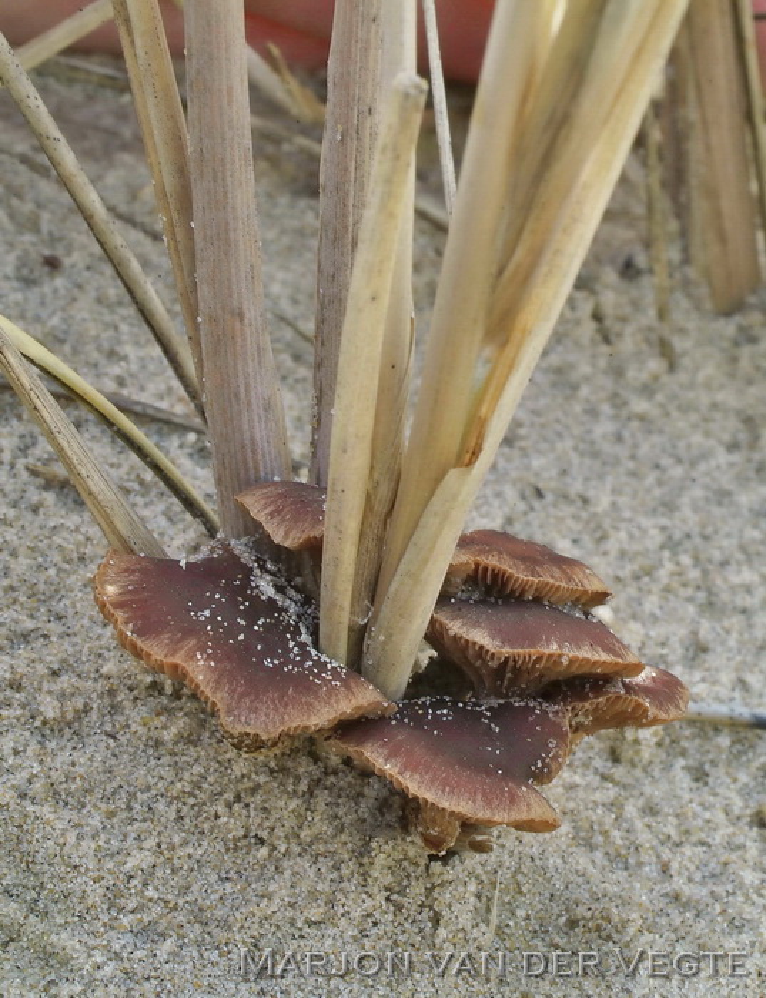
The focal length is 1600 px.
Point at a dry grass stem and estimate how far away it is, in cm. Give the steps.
Location: (367, 357)
Edges: (328, 652), (401, 74)
Apparent size = √((401 − 328)² + (652 − 74)²) = 583 px
True size ≈ 4.8 cm
Depth = focal length × true size / apparent size = 1600 × 4.8 / 583 = 13.2 cm
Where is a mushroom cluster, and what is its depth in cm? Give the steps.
Location: (417, 734)
Edges: (96, 593), (678, 717)
Apparent size = √((678 − 96)² + (717 − 593)²) = 595 px
True size ≈ 5.3 cm
Depth = focal length × true size / apparent size = 1600 × 5.3 / 595 = 14.3 cm
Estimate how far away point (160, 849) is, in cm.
14.9
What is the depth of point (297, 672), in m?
0.139
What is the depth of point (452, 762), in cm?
13.8
